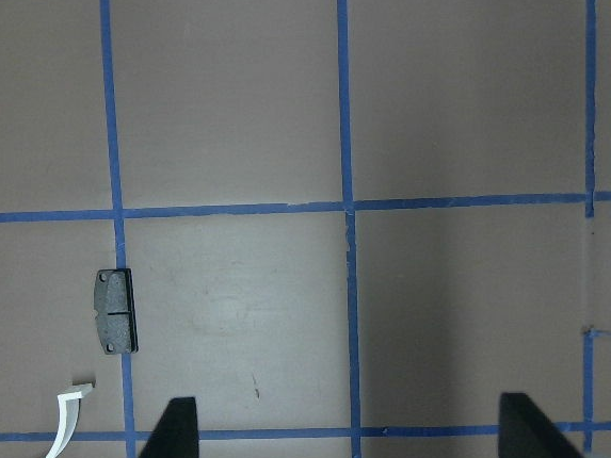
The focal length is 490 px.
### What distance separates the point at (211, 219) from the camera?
20.2 inches

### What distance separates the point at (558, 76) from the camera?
19.3 inches

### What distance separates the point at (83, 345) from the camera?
20.7 inches

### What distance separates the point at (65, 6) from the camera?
19.8 inches

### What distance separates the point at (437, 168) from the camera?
19.8 inches

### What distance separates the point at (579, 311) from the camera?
19.9 inches

